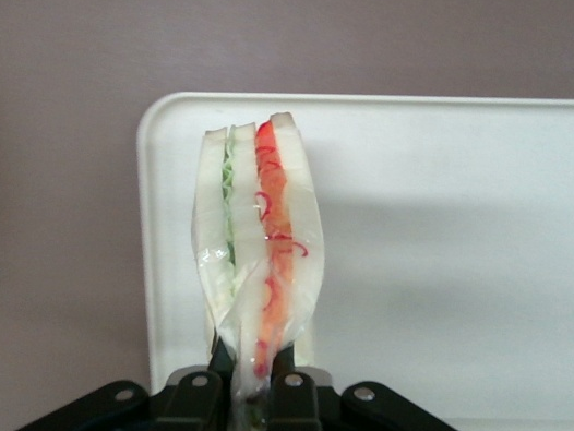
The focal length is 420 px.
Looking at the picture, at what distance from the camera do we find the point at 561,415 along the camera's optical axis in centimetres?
33.5

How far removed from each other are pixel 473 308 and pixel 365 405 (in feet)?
0.808

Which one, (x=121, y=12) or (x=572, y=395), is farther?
(x=572, y=395)

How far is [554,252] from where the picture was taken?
308 mm

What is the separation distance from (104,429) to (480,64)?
0.297 meters

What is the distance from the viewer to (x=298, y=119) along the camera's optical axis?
11.48 inches

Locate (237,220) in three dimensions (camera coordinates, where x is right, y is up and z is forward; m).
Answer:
(-0.020, -0.002, 0.173)

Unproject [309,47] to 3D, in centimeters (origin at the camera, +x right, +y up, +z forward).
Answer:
(1.5, 11.4, 28.5)

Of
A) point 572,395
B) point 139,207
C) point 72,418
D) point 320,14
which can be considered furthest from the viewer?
point 572,395

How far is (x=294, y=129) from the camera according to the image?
202 mm

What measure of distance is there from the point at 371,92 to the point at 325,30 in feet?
0.170

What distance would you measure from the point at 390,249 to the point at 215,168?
0.163 metres

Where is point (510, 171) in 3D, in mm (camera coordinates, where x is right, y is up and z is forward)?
(158, 31, 297)

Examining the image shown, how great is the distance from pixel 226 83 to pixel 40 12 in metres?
0.132

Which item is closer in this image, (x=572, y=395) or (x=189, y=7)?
(x=189, y=7)

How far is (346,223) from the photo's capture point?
306mm

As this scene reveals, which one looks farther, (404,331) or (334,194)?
(404,331)

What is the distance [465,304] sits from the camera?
0.317 metres

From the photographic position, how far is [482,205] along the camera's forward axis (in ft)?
0.991

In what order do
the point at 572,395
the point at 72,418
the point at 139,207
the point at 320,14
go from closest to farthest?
the point at 72,418
the point at 320,14
the point at 139,207
the point at 572,395

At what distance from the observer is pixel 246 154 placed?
19.7 centimetres

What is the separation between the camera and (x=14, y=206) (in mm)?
309

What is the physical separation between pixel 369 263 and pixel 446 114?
0.119 m
